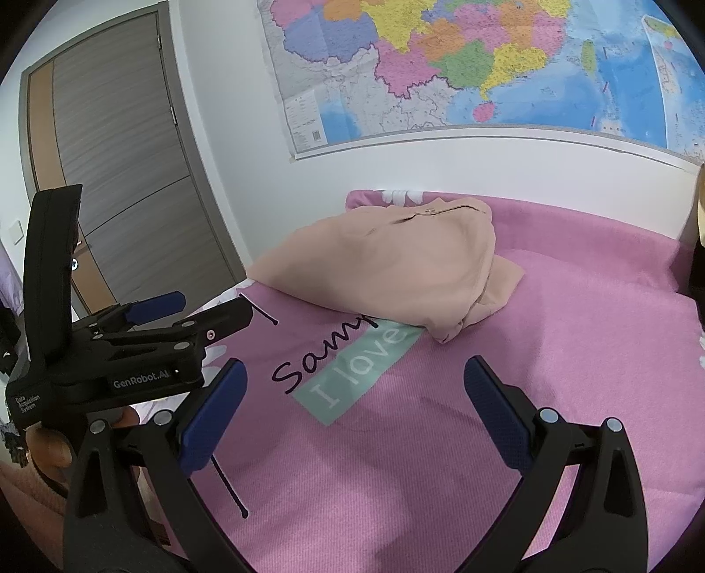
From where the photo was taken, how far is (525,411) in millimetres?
69

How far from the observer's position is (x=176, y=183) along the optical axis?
1030mm

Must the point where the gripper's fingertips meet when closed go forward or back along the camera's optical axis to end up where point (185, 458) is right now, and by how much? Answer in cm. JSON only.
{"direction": "back", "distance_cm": 7.2}

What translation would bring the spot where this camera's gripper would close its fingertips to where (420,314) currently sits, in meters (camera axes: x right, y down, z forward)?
(0.055, -0.015, 0.096)

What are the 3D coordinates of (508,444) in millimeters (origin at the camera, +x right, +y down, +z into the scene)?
(51, 51, 68)

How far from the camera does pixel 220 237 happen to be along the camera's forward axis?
1.28m

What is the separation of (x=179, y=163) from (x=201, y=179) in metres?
0.15

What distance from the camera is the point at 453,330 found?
21.0 centimetres

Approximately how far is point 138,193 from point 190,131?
39.4 centimetres

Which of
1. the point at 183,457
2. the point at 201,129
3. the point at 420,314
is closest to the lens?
the point at 183,457

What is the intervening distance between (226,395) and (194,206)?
136.3cm

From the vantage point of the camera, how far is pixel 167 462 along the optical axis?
49 mm

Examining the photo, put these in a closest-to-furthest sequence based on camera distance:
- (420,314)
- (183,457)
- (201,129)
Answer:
(183,457) → (420,314) → (201,129)

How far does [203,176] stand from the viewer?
112.1 cm

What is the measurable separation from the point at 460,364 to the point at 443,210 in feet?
0.65

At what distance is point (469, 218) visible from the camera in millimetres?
298

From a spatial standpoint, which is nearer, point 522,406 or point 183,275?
point 522,406

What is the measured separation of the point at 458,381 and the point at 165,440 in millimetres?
186

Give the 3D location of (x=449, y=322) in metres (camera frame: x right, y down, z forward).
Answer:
(0.077, 0.026, 0.210)

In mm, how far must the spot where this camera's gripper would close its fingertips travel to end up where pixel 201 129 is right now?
1388

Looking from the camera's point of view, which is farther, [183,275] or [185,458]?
[183,275]

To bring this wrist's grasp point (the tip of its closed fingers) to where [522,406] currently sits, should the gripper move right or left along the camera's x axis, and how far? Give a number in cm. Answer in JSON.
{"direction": "right", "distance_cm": 5.5}

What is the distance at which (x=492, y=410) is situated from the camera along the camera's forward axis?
8.3 cm

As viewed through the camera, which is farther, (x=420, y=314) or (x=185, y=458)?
(x=420, y=314)

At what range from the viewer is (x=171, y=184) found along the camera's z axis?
101.1cm

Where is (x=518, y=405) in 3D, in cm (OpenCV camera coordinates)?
(5.5, 3.8, 7.2)

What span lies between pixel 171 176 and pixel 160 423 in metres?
1.37
